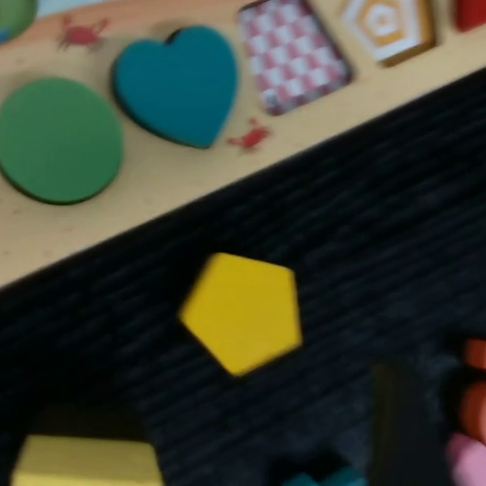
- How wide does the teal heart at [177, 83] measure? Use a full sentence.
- The real width of the teal heart at [177, 83] is roughly 35 mm.
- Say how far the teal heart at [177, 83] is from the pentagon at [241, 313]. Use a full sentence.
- The pentagon at [241, 313] lies at a distance from the teal heart at [177, 83] of about 70 mm.
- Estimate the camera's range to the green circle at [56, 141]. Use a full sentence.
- The z-distance from the camera to the green circle at [56, 141] is 173 mm.
